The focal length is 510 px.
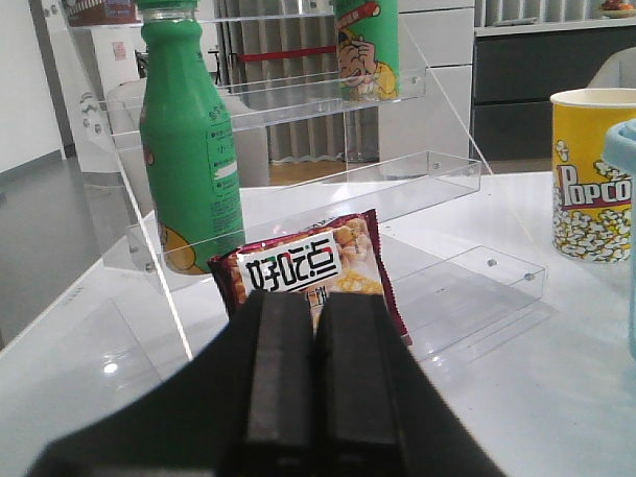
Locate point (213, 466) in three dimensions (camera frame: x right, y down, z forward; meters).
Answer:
(-0.012, 0.027, 0.062)

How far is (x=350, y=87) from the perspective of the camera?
51.3cm

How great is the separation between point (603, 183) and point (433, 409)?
0.538 metres

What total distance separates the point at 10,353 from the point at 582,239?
601 mm

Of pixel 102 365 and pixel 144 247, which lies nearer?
pixel 144 247

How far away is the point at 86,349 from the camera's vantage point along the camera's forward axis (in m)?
0.495

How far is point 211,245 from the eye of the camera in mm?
378

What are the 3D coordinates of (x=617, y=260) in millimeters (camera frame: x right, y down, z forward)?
(330, 24, 571)

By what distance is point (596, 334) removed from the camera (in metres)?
0.457

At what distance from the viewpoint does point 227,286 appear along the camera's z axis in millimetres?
354

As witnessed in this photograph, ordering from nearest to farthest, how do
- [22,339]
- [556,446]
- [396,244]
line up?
1. [556,446]
2. [22,339]
3. [396,244]

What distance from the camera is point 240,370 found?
85 mm

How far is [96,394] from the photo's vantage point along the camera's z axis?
1.420 feet

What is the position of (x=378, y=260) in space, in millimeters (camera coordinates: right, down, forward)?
(49, 18, 417)

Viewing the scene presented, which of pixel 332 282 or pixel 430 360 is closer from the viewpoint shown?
pixel 332 282

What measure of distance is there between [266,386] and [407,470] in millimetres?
25

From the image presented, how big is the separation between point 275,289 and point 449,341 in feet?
0.610

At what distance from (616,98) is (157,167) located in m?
0.501

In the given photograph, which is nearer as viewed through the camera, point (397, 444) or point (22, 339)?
point (397, 444)

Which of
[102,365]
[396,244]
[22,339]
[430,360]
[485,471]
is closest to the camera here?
[485,471]

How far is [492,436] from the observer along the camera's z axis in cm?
35.7

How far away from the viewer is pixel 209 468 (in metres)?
0.062

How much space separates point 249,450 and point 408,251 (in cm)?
58.9
